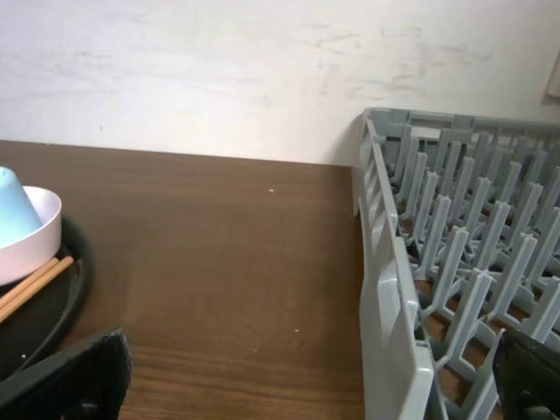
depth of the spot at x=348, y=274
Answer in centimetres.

~38.9 centimetres

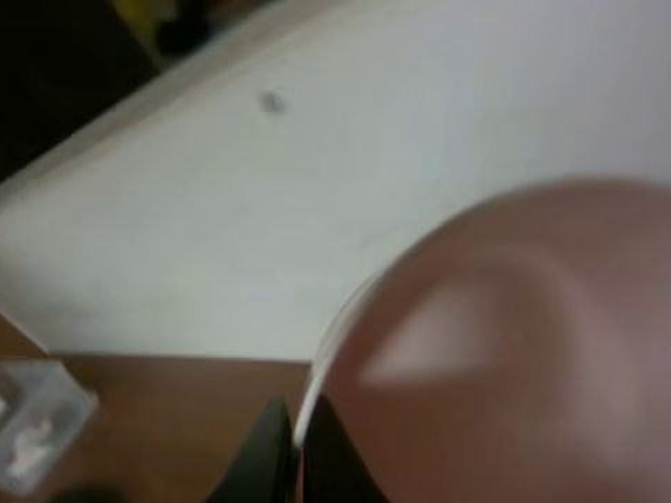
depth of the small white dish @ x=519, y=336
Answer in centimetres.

~15.0 centimetres

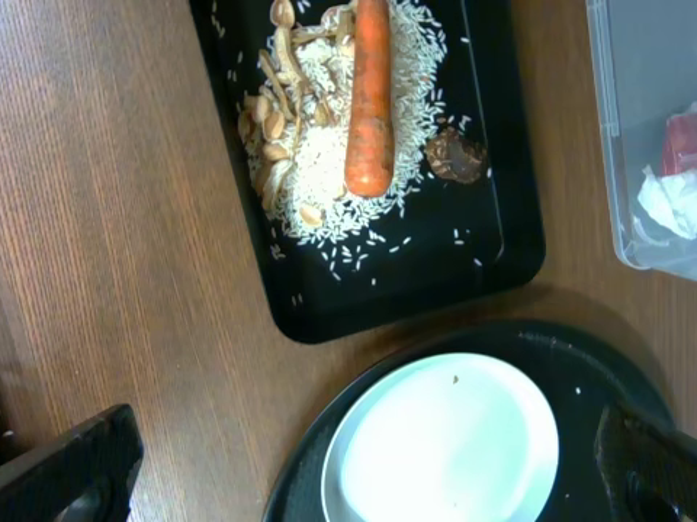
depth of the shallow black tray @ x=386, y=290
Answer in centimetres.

~33.6 centimetres

